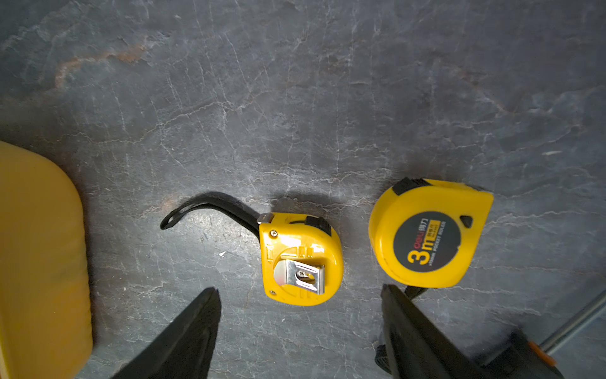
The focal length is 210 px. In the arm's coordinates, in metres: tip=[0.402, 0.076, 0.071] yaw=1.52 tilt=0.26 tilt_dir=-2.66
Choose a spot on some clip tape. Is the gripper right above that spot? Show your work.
Clip tape: at (300, 262)
Where the gripper would land: (309, 255)
Error right in the picture ≈ -0.005 m
Error up in the picture ≈ -0.005 m
Picture right, in the arm's axes = (cos(yaw), sin(yaw)) = (cos(1.52), sin(1.52)) = (0.051, 0.999)
Picture up, in the arm's axes = (-sin(yaw), cos(yaw)) = (-0.999, 0.051)
Move = error right × picture right + error up × picture up = -0.005 × (0.051, 0.999) + (-0.005) × (-0.999, 0.051) = (0.005, -0.005) m
Target = tip + move = (0.402, 0.076) + (0.005, -0.005) = (0.407, 0.071) m
Distance to move = √(0.005² + (-0.005)²) = 0.007 m
Lined up (within 0.02 m)? 0.007 < 0.02, so yes
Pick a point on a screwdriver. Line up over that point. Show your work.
Screwdriver: at (524, 358)
Where the gripper would land: (309, 255)
Error right in the picture ≈ 0.141 m
Error up in the picture ≈ -0.062 m
Picture right, in the arm's axes = (cos(yaw), sin(yaw)) = (cos(1.52), sin(1.52)) = (0.051, 0.999)
Picture up, in the arm's axes = (-sin(yaw), cos(yaw)) = (-0.999, 0.051)
Move = error right × picture right + error up × picture up = 0.141 × (0.051, 0.999) + (-0.062) × (-0.999, 0.051) = (0.069, 0.138) m
Target = tip + move = (0.402, 0.076) + (0.069, 0.138) = (0.471, 0.214) m
Distance to move = √(0.069² + 0.138²) = 0.154 m
Lined up already (within 0.02 m)? 0.154 ≥ 0.02, so no
